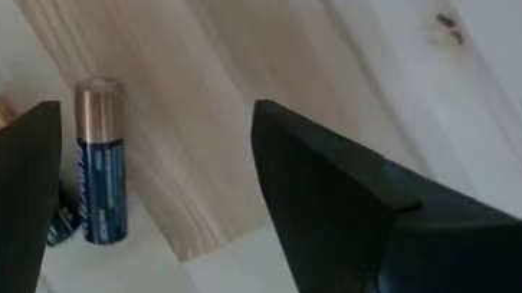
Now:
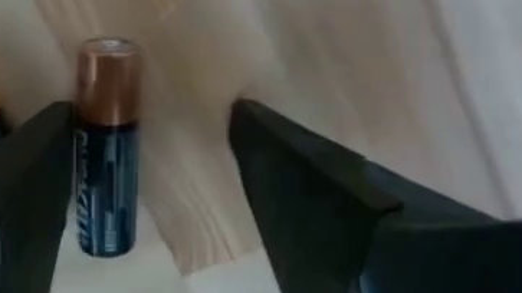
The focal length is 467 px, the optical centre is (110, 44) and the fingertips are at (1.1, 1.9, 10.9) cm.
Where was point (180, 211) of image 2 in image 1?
[171, 207]
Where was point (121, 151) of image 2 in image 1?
[109, 162]
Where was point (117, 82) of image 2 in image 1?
[104, 111]
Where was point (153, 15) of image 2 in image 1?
[133, 57]
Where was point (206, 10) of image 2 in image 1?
[172, 52]
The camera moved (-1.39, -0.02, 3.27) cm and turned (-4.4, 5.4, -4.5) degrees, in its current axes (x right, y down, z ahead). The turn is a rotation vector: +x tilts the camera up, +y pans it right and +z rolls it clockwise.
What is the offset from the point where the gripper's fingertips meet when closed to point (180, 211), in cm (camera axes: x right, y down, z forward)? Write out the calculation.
In image 1: (171, 207)
Lens distortion: small
With the camera's turn undone = (171, 207) rotated by (4.4, -5.4, 4.5) degrees = (115, 169)
Shift in x = 115 - 180 = -65 px
Pixels from centre = 115 - 110 = 5 px
Depth = (focal length * move right - pixels from centre * move ahead) / shift = (467 * (-1.39) - 5 * 3.27) / (-65) = (-649.13 - 16.35) / (-65) = -665.48 / (-65) = 10.2 cm
Right of the camera = (x - centre x) * depth / focal length = (180 - 110) * 10.2 / 467 = 1.5 cm
Down from the camera = (y - centre y) * depth / focal length = (211 - 44) * 10.2 / 467 = 3.6 cm
From the fingertips = (right, down, depth) - fingertips = (1.5, 3.6, 10.2) - (1.1, 1.9, 10.9) = (0.4, 1.7, -0.7) cm
Would the fingertips close on that exact spot? maybe
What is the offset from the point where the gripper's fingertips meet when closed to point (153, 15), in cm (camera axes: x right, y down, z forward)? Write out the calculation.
In image 1: (133, 57)
Lens distortion: small
With the camera's turn undone = (133, 57) rotated by (4.4, -5.4, 4.5) degrees = (89, 21)
Shift in x = 89 - 153 = -64 px
Pixels from centre = 89 - 110 = -21 px
Depth = (focal length * move right - pixels from centre * move ahead) / shift = (467 * (-1.39) - (-21) * 3.27) / (-64) = (-649.13 - (-68.67)) / (-64) = -580.46 / (-64) = 9.1 cm
Right of the camera = (x - centre x) * depth / focal length = (153 - 110) * 9.1 / 467 = 0.8 cm
Down from the camera = (y - centre y) * depth / focal length = (15 - 44) * 9.1 / 467 = -0.6 cm
From the fingertips = (right, down, depth) - fingertips = (0.8, -0.6, 9.1) - (1.1, 1.9, 10.9) = (-0.3, -2.5, -1.8) cm
Would the fingertips close on that exact spot? no
